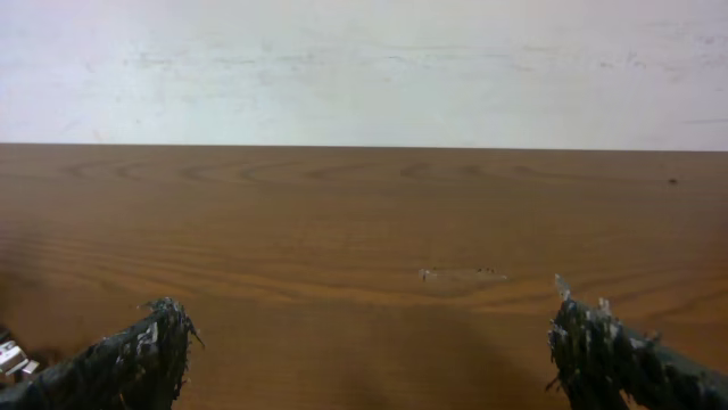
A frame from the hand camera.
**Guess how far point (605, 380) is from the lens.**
about 7.6 centimeters

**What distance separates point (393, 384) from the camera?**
about 25.9 centimeters

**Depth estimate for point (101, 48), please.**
about 58.0 centimeters

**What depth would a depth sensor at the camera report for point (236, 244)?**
about 40.1 centimeters

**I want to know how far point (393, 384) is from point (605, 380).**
about 20.7 centimeters

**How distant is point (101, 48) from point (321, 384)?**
about 62.2 centimeters

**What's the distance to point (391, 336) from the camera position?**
about 29.3 centimeters

